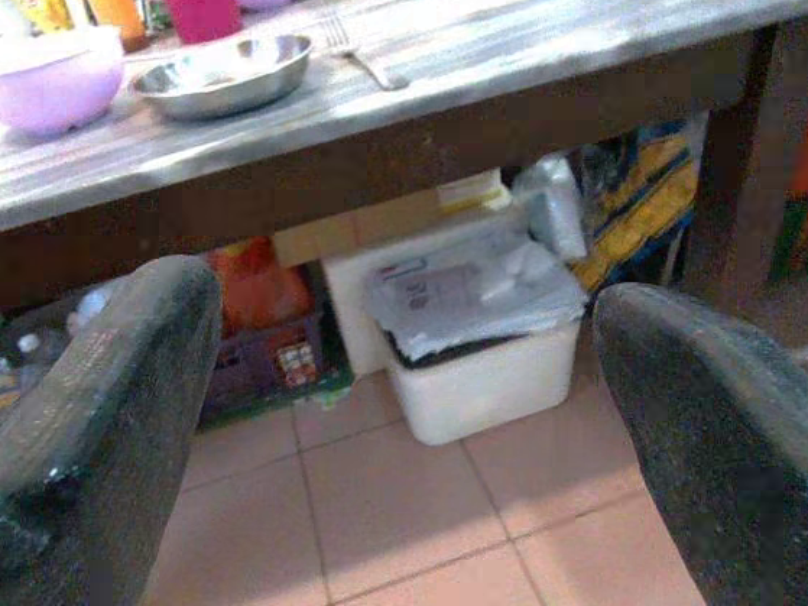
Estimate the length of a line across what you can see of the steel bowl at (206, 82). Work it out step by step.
Actual span ≈ 13.3 cm
Edges: (142, 99), (309, 57)
Span in pixels = √((309 - 142)² + (99 - 57)²) = 172 px
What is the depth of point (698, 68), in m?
0.508
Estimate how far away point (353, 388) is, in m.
1.175
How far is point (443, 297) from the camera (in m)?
0.936
